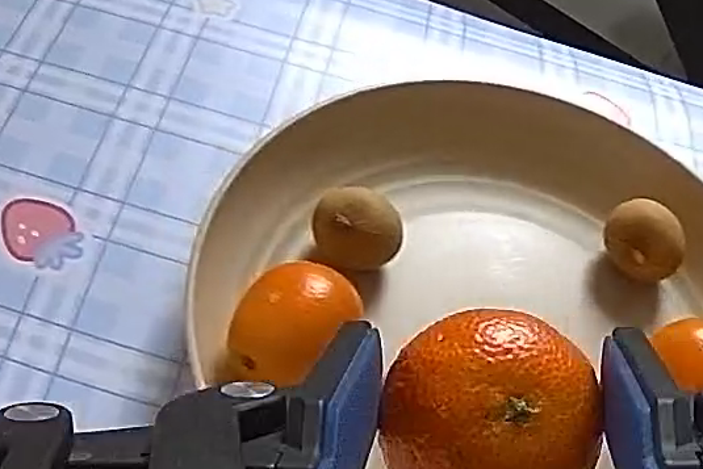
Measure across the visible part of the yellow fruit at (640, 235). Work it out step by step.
Actual size ~ 2.9 cm
Edge pixels: (617, 208), (672, 273)
Apparent size = sqrt((672 - 617)**2 + (273 - 208)**2) = 85 px
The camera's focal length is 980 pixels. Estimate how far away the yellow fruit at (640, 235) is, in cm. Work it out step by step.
Distance from the camera = focal length * actual size / apparent size = 980 * 2.9 / 85 = 33.4 cm
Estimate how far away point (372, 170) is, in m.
0.33
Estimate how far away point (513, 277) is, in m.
0.32
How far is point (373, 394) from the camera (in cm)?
13.5
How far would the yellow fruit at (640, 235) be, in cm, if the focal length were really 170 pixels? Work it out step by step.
Distance from the camera = focal length * actual size / apparent size = 170 * 2.9 / 85 = 5.8 cm
